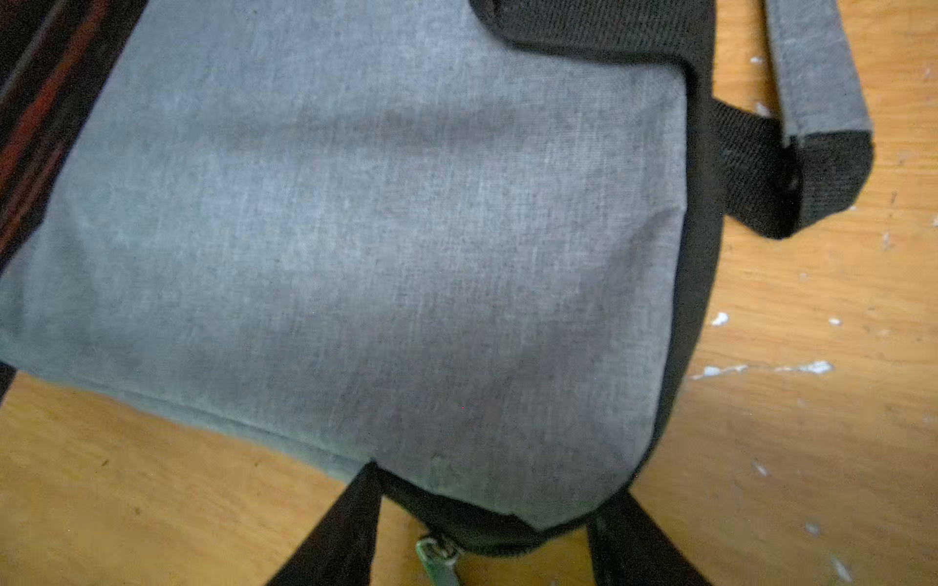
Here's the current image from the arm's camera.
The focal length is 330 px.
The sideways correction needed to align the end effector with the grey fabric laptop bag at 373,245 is 1.3 inches to the left.
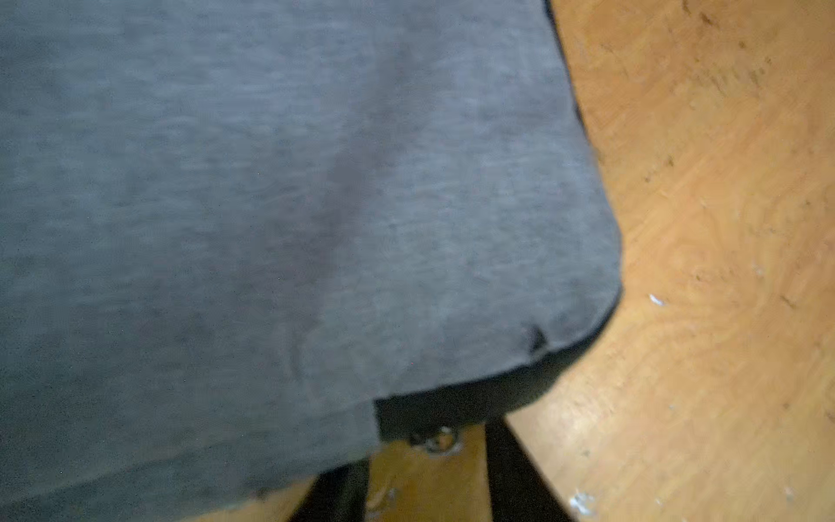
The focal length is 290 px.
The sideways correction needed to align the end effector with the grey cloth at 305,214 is 1.2 inches to the left.
